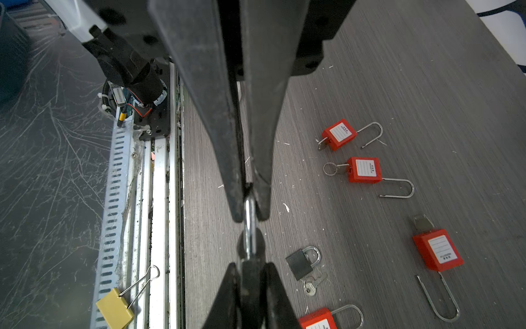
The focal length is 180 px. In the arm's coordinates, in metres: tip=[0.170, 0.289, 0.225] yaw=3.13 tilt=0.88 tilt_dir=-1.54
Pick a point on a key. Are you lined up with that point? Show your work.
Key: pixel (309, 287)
Going straight down, the gripper lands at: (248, 271)
Offset right in the picture ≈ 0.076 m
Offset up in the picture ≈ -0.038 m
Picture right, in the arm's axes = (cos(yaw), sin(yaw)) = (cos(3.13), sin(3.13)) = (-1.000, 0.012)
Picture up, in the arm's axes = (-sin(yaw), cos(yaw)) = (-0.012, -1.000)
Move = offset right × picture right + offset up × picture up = 0.076 × (-1.000, 0.012) + (-0.038) × (-0.012, -1.000) = (-0.076, 0.039) m
Goal = tip + move = (0.170, 0.289) + (-0.076, 0.039) = (0.094, 0.328) m
Distance to move = √((-0.076)² + 0.039²) = 0.085 m
Lined up (within 0.02 m)? 0.085 ≥ 0.02, so no
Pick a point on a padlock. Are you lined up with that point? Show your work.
Padlock: pixel (340, 133)
Going straight down, the gripper lands at: (248, 271)
Offset right in the picture ≈ 0.155 m
Offset up in the picture ≈ 0.190 m
Picture right, in the arm's axes = (cos(yaw), sin(yaw)) = (cos(3.13), sin(3.13)) = (-1.000, 0.012)
Picture up, in the arm's axes = (-sin(yaw), cos(yaw)) = (-0.012, -1.000)
Move = offset right × picture right + offset up × picture up = 0.155 × (-1.000, 0.012) + 0.190 × (-0.012, -1.000) = (-0.157, -0.188) m
Goal = tip + move = (0.170, 0.289) + (-0.157, -0.188) = (0.013, 0.101) m
Distance to move = √((-0.157)² + (-0.188)²) = 0.245 m
Lined up (within 0.02 m)? 0.245 ≥ 0.02, so no
